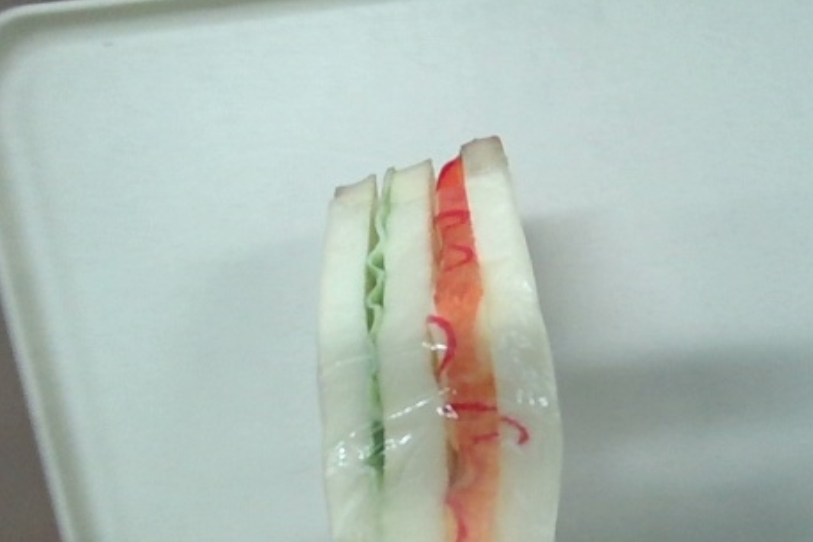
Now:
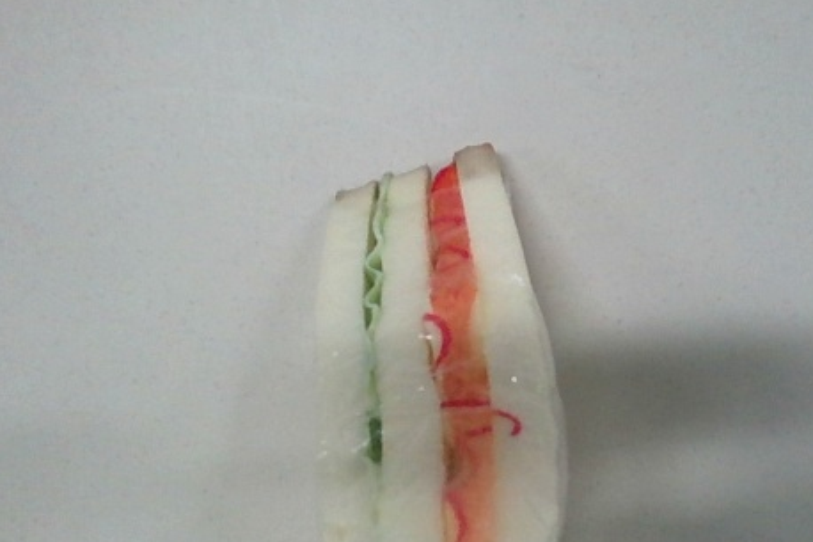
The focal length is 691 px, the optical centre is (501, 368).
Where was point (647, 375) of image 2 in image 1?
[636, 368]
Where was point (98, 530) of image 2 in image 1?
[218, 477]
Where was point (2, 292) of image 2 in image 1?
[156, 295]
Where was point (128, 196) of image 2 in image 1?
[255, 226]
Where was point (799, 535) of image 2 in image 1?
[747, 490]
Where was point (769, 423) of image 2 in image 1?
[726, 405]
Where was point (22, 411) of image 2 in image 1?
[165, 385]
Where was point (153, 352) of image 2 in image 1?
[268, 343]
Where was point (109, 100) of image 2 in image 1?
[245, 155]
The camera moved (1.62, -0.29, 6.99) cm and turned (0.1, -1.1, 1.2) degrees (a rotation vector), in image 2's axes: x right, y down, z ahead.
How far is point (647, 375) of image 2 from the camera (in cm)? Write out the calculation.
In image 1: (636, 368)
Lens distortion: small
Without the rotation = (636, 368) rotated by (-0.1, 1.1, -1.2) degrees = (650, 366)
Disparity in y = 366 - 375 = -9 px, too small to triangulate
Depth by eye ≈ 20.3 cm
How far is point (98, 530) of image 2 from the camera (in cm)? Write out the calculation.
In image 1: (218, 477)
Lens distortion: small
Without the rotation = (218, 477) rotated by (-0.1, 1.1, -1.2) degrees = (236, 483)
Disparity in x = 236 - 98 = 138 px
Pixels from centre = 236 - 501 = -265 px
Depth = (focal length × move right - pixels from centre × move ahead) / disparity = (691 × 1.62 - (-265) × 6.99) / 138 = (1119.42 - (-1852.35)) / 138 = 2971.77 / 138 = 21.5 cm
